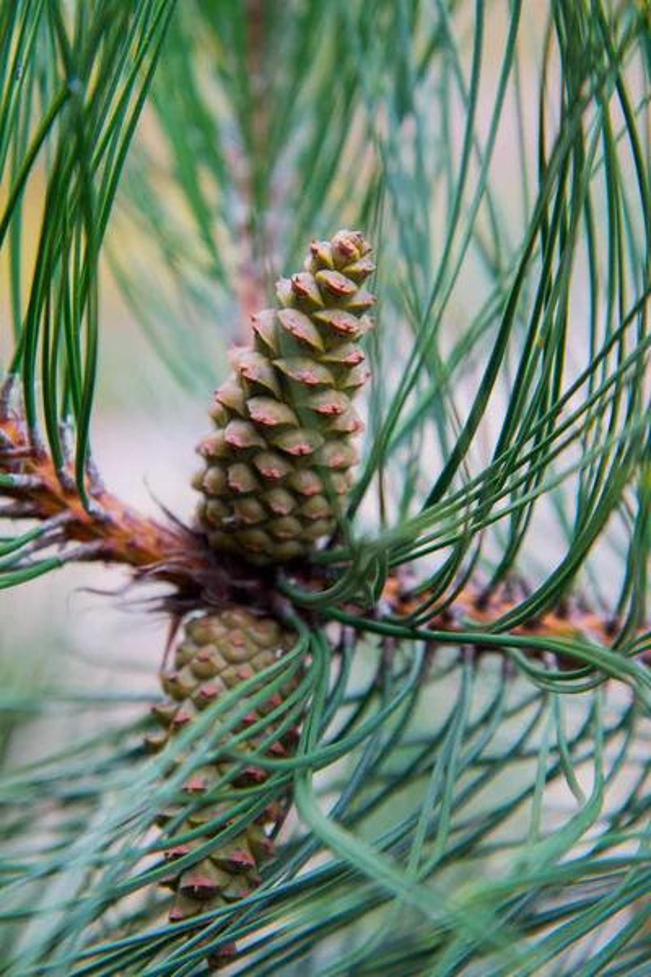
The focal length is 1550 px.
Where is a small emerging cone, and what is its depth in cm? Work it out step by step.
Location: (186, 700)
Edge pixels: (209, 961), (231, 609)
Size in the image = sqrt((231 - 209)**2 + (961 - 609)**2) = 353 px
Actual size ~ 6.2 cm
Distance = focal length * actual size / size in the image = 1550 * 6.2 / 353 = 27.2 cm
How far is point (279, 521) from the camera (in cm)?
27.6
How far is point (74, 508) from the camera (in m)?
0.276
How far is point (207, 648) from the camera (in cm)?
27.6
